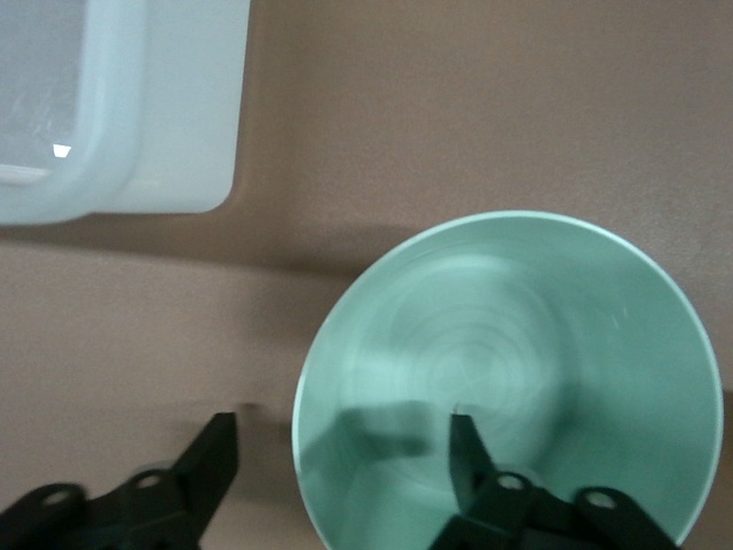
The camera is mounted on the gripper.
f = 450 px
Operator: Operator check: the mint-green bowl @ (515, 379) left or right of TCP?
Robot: Right.
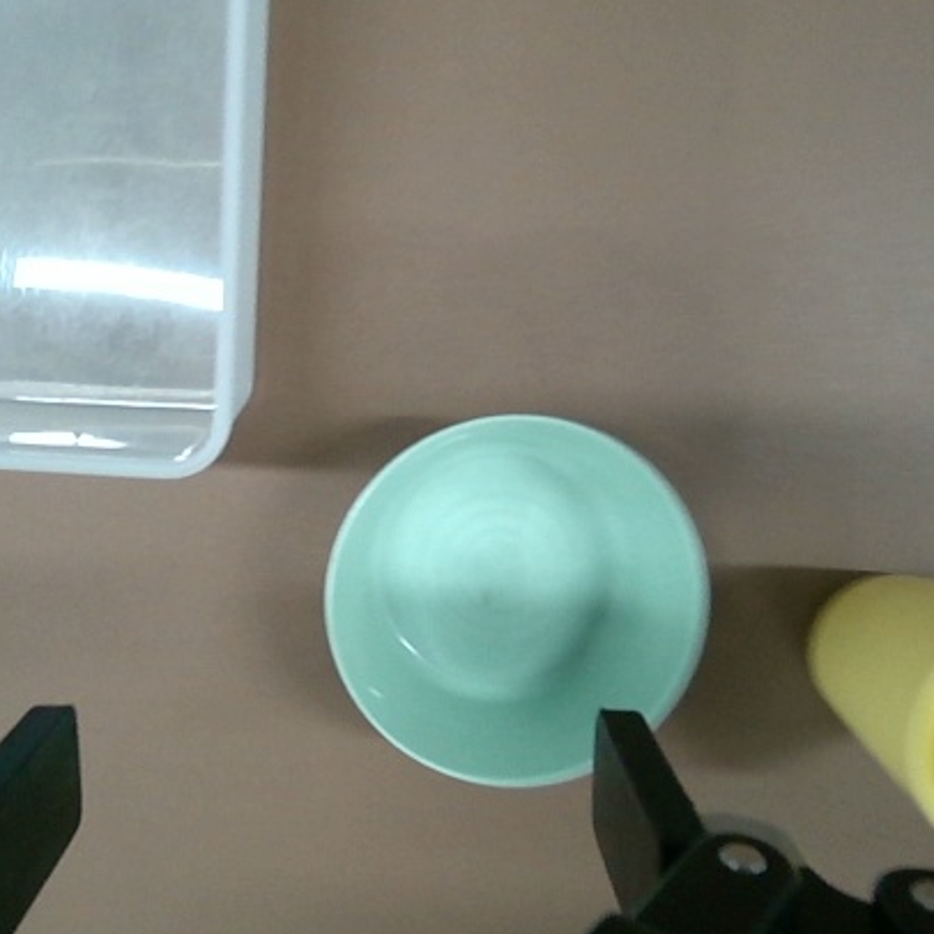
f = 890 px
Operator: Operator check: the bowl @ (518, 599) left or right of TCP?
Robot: Right.
